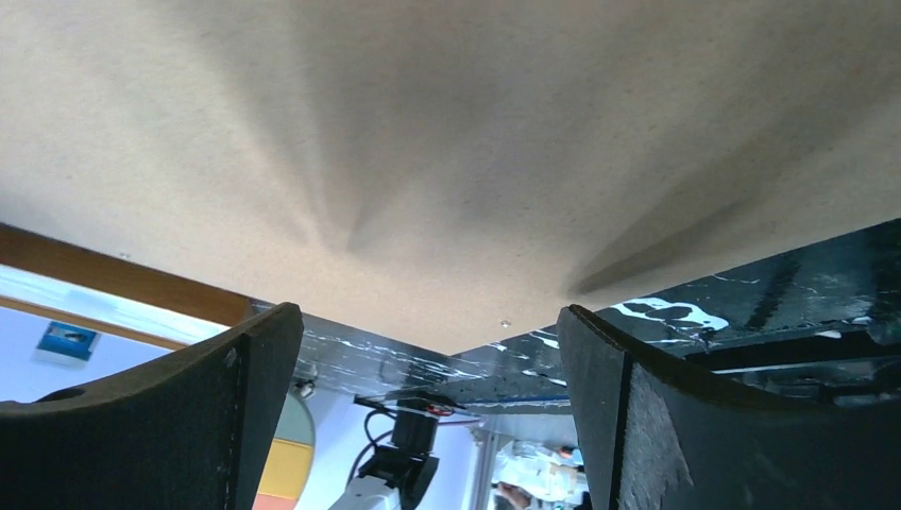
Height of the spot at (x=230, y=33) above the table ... 0 inches
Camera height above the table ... 2 inches
